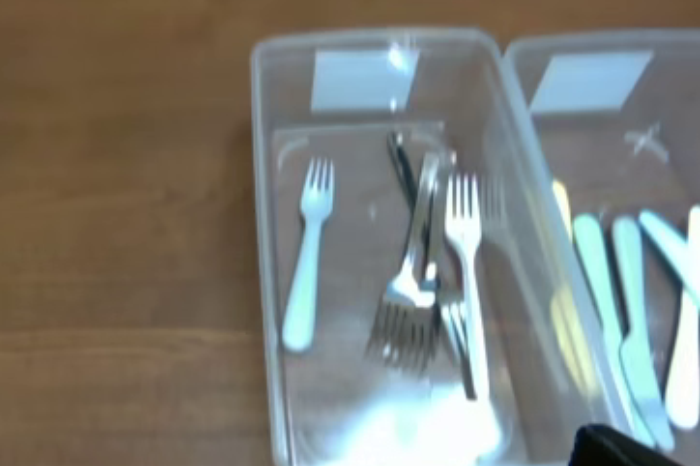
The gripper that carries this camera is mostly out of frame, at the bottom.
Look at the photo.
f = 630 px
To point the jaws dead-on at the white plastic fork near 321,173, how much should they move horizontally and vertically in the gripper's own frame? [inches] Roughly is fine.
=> right 2 inches, then down 5 inches
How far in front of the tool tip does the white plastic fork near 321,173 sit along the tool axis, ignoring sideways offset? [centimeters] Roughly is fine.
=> 41 centimeters
